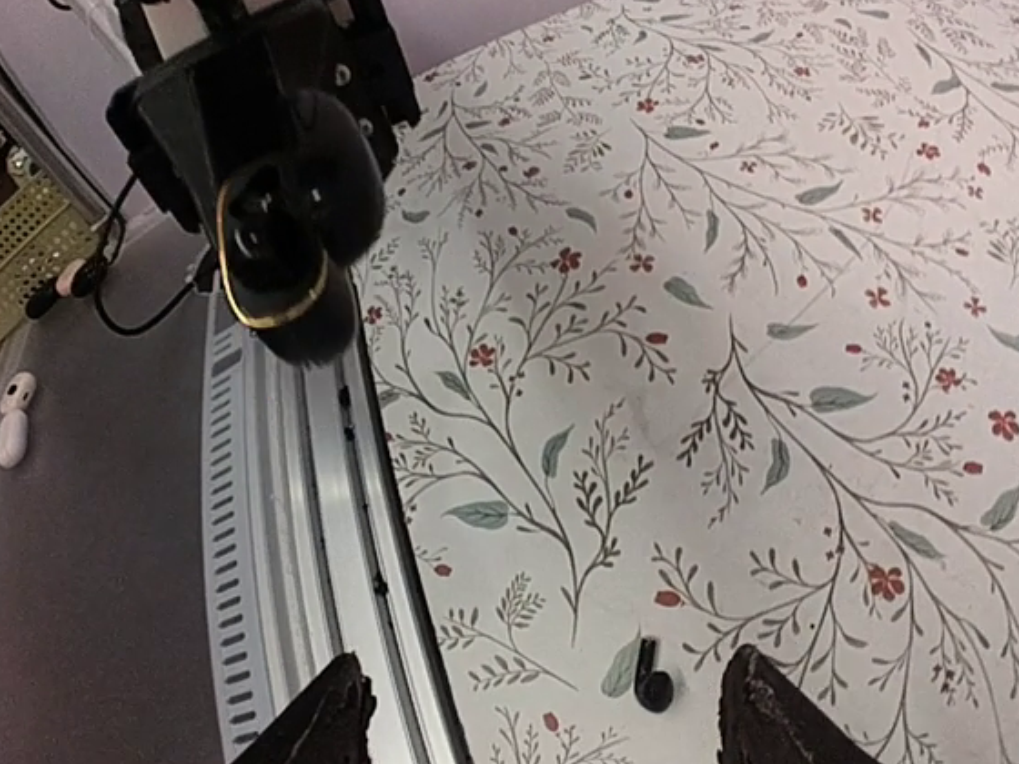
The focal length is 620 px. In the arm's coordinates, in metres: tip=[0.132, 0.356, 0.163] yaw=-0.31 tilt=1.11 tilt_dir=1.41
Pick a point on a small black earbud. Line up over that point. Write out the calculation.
Small black earbud: pixel (655, 688)
Where the gripper would land: (660, 723)
Offset right in the picture ≈ 0.001 m
Offset up in the picture ≈ 0.014 m
Picture right, in the arm's axes = (cos(yaw), sin(yaw)) = (cos(-0.31), sin(-0.31)) = (0.952, -0.305)
Picture up, in the arm's axes = (-sin(yaw), cos(yaw)) = (0.305, 0.952)
Move = offset right × picture right + offset up × picture up = 0.001 × (0.952, -0.305) + 0.014 × (0.305, 0.952) = (0.005, 0.013) m
New position = tip + move = (0.132, 0.356) + (0.005, 0.013) = (0.137, 0.369) m
Length of the move = √(0.005² + 0.013²) = 0.014 m
Lined up to begin with (within 0.02 m)? 0.014 < 0.02, so yes
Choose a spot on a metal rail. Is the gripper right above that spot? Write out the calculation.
Metal rail: pixel (299, 533)
Where the gripper would land: (660, 723)
Offset right in the picture ≈ -0.182 m
Offset up in the picture ≈ 0.101 m
Picture right, in the arm's axes = (cos(yaw), sin(yaw)) = (cos(-0.31), sin(-0.31)) = (0.952, -0.305)
Picture up, in the arm's axes = (-sin(yaw), cos(yaw)) = (0.305, 0.952)
Move = offset right × picture right + offset up × picture up = -0.182 × (0.952, -0.305) + 0.101 × (0.305, 0.952) = (-0.142, 0.152) m
New position = tip + move = (0.132, 0.356) + (-0.142, 0.152) = (-0.010, 0.508) m
Length of the move = √((-0.142)² + 0.152²) = 0.208 m
Lined up (within 0.02 m)? 0.208 ≥ 0.02, so no
